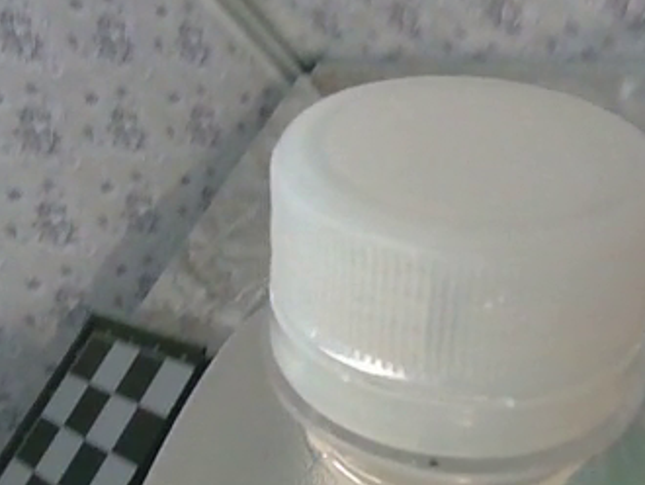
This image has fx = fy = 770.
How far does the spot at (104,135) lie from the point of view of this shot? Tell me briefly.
It's about 77.5cm away.

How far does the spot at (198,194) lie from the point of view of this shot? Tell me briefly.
It's about 84.9cm away.

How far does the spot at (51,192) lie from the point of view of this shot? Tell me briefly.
It's about 75.1cm away.

